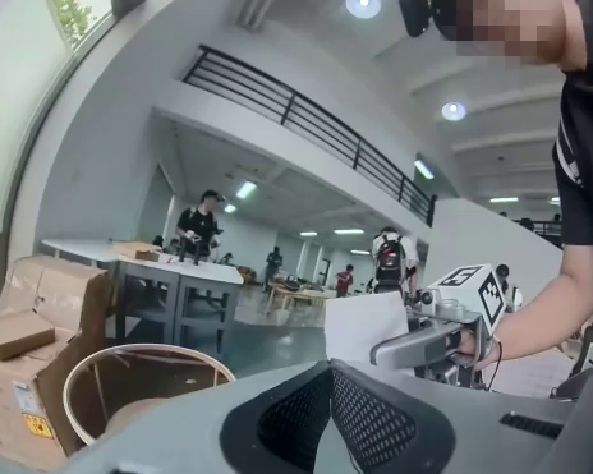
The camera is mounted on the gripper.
Do you think point 157,322 or the marker cube at 469,291 is closer to the camera? -> The marker cube at 469,291
Depth estimate for point 201,139, please. -> 3.19 meters
How far does point 215,137 lie from the point of view of this shot? -> 3.04 meters
I'd like the distance from the camera to point 179,390. -> 0.94 meters
Work out how far point 395,146 is from the camera's viewpoint. -> 4.11 meters
Between point 460,281 and point 423,136, which is at greater depth? -> Point 423,136
